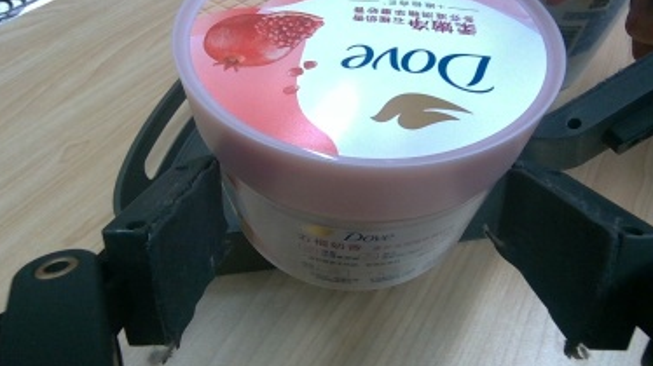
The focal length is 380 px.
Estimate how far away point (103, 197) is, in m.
0.217
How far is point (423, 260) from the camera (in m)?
0.096
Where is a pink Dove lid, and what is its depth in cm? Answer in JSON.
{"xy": [371, 84], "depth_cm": 7.4}
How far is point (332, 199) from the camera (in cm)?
7.0
